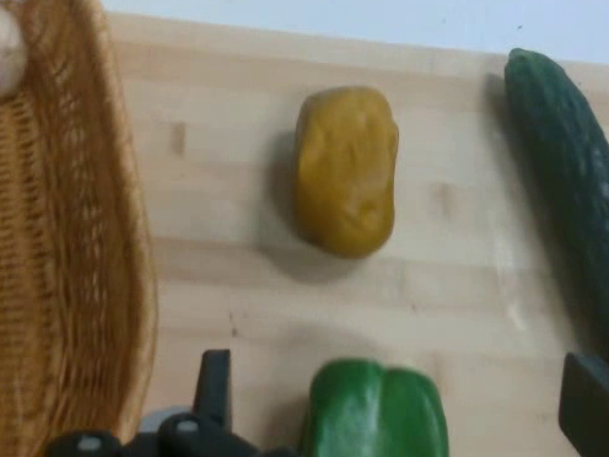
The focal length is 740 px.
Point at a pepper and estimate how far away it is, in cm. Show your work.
Pixel: (380, 421)
Edge pixels: (305, 426), (446, 426)
Apparent size = 446 − 305 = 141 px
Real size ≈ 6.5 cm
Distance = focal length × real size / apparent size = 740 × 6.5 / 141 = 34.1 cm
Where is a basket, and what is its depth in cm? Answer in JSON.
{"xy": [25, 315], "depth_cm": 37.4}
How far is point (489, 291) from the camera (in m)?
0.41
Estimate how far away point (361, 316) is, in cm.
40.4
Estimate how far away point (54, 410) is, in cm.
35.8
